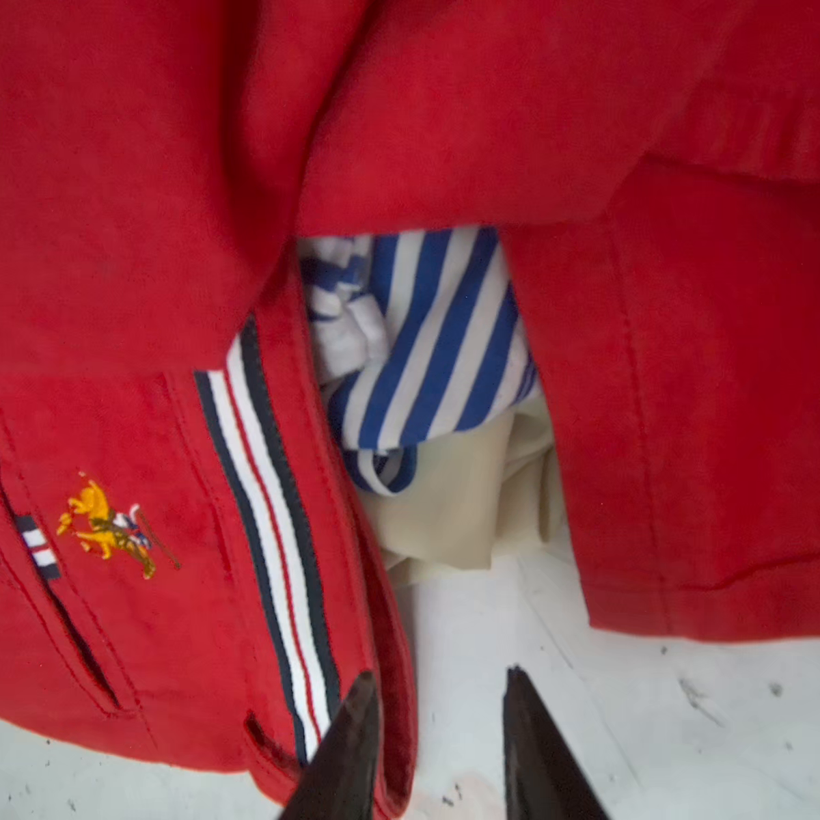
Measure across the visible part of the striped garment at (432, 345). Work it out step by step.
Actual span ≈ 4.2 cm
Edge pixels: (317, 374), (521, 324)
Apparent span = √((521 - 317)² + (374 - 324)²) = 210 px
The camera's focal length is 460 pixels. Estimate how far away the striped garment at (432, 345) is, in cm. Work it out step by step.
Depth = focal length × actual span / apparent span = 460 × 4.2 / 210 = 9.2 cm
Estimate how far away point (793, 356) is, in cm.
8.3
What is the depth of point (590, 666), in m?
0.12
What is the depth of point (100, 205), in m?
0.07
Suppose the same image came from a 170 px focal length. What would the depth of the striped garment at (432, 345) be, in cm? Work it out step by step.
Depth = focal length × actual span / apparent span = 170 × 4.2 / 210 = 3.4 cm
